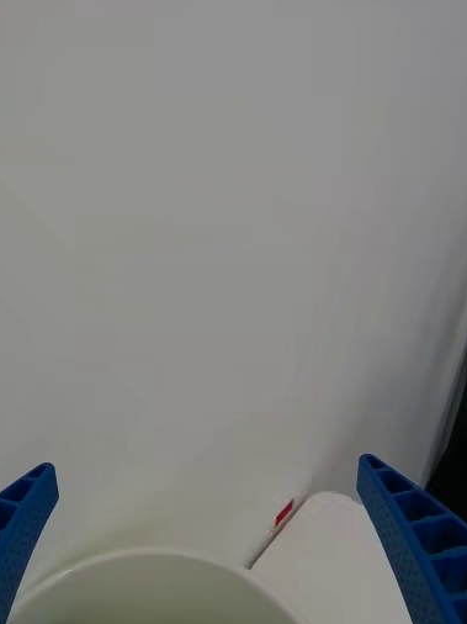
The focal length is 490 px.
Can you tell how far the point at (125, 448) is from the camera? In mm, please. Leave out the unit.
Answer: 307
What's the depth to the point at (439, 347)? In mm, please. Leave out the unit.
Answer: 838
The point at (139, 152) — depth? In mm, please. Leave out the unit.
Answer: 256
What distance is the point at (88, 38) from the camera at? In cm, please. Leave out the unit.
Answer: 21.9
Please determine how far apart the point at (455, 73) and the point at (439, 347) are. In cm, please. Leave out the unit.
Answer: 43.6
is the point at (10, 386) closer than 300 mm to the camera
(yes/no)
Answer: yes
